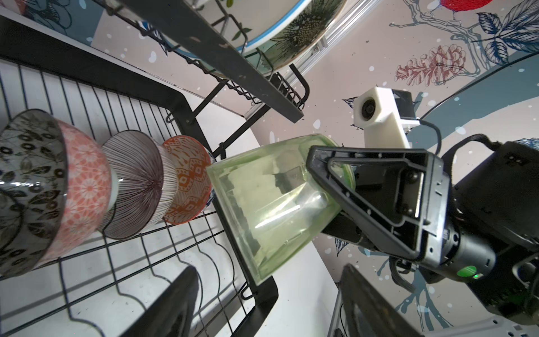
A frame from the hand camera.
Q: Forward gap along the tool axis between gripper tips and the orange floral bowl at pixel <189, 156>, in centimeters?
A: The orange floral bowl at pixel <189, 156>: 18.1 cm.
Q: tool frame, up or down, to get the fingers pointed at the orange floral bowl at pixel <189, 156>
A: Move the gripper down.
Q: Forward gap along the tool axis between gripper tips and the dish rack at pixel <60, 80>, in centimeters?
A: The dish rack at pixel <60, 80>: 22.8 cm.
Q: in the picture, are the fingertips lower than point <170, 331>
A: No.
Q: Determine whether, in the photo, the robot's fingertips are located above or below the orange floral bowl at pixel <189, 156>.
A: In the photo, the robot's fingertips are below the orange floral bowl at pixel <189, 156>.
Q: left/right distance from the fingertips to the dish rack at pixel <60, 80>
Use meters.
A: Close to 0.287 m left.
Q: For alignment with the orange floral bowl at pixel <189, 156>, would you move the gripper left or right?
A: Looks like left.
